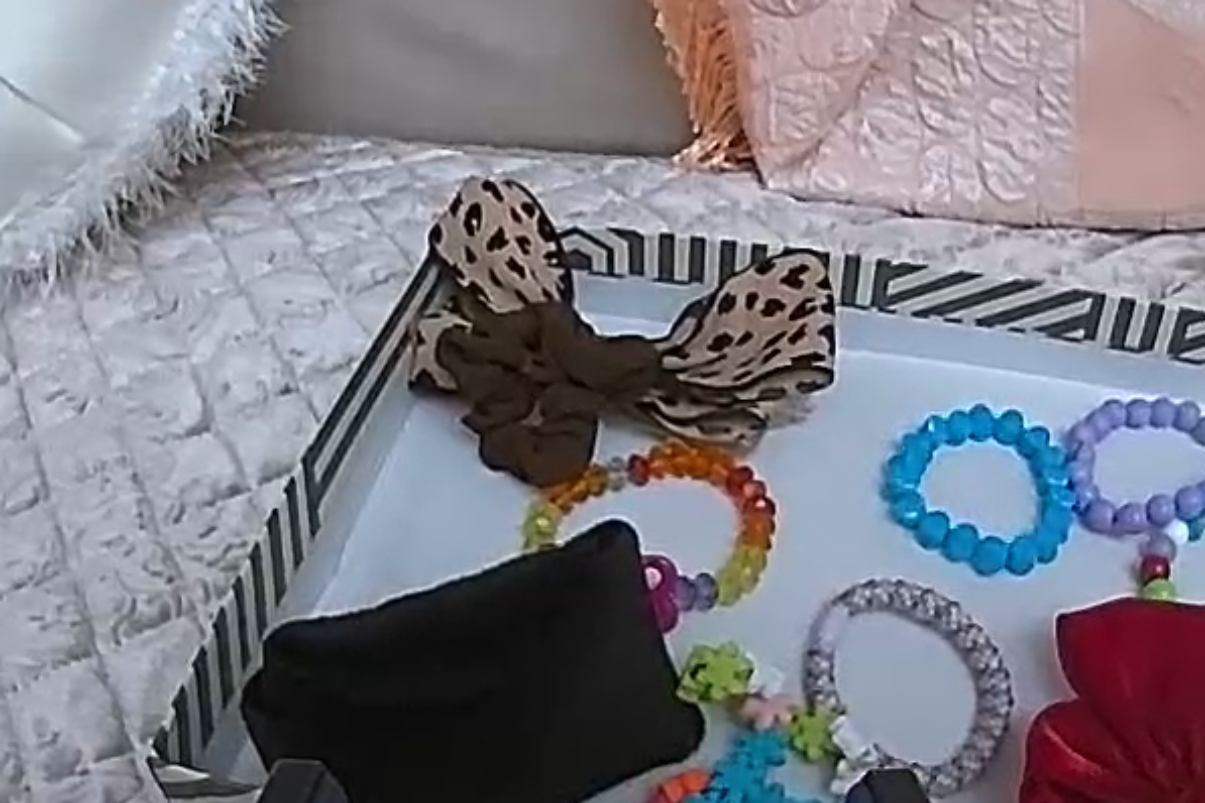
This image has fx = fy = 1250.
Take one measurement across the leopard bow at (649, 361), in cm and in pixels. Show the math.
True size ≈ 12.0 cm
Endpoints: (431, 312), (795, 395)
Apparent size = sqrt((795 - 431)^2 + (395 - 312)^2) = 373 px
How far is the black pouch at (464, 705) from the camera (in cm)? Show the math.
True size ≈ 8.6 cm
Endpoints: (302, 758), (664, 642)
Apparent size = sqrt((664 - 302)^2 + (758 - 642)^2) = 380 px
Distance from the camera = focal length * true size / apparent size = 1250 * 8.6 / 380 = 28.3 cm
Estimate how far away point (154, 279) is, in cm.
46.6
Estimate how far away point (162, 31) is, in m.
0.423
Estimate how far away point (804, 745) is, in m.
0.296
